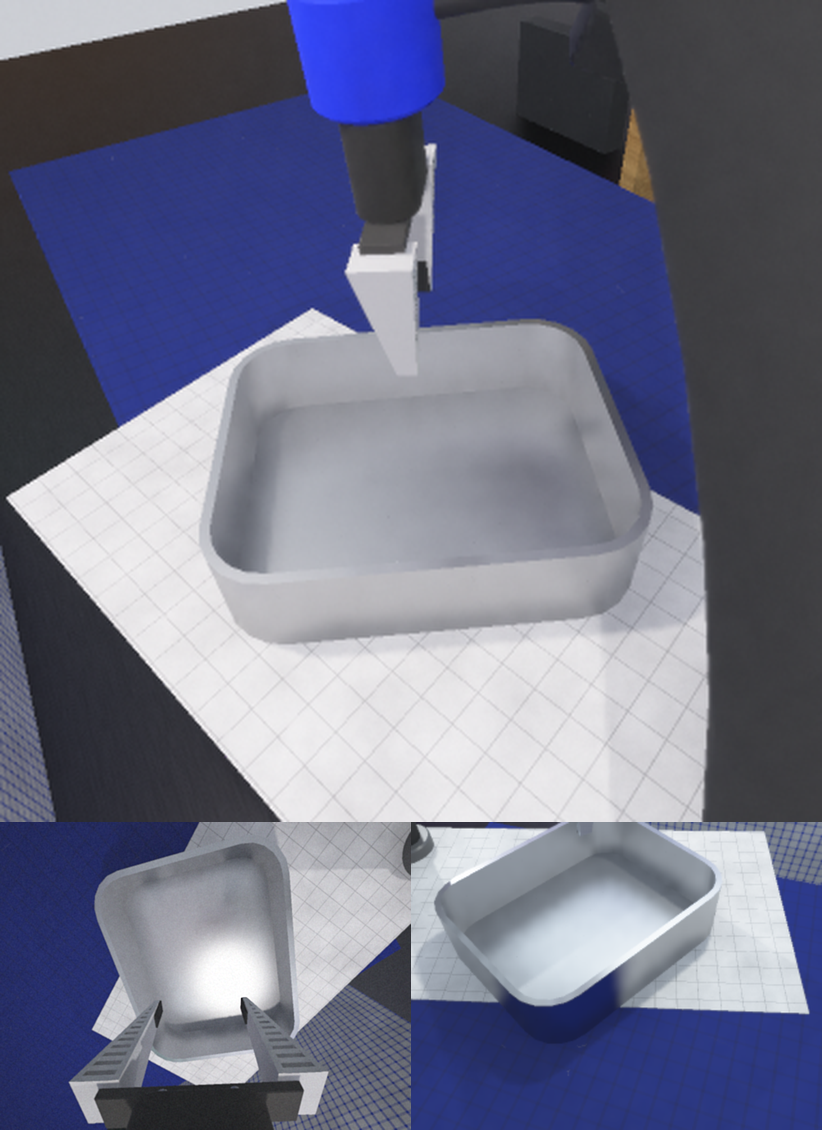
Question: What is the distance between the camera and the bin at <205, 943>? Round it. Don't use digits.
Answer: thirty-four centimetres

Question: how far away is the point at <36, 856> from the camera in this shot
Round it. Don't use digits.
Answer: thirty-one centimetres

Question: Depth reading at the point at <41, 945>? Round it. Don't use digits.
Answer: thirty-six centimetres

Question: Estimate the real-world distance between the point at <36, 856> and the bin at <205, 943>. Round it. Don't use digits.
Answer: thirty centimetres

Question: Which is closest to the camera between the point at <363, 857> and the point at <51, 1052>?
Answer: the point at <363, 857>

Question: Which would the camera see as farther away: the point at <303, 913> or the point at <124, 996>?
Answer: the point at <124, 996>

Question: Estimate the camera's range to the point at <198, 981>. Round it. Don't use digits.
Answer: thirty-six centimetres

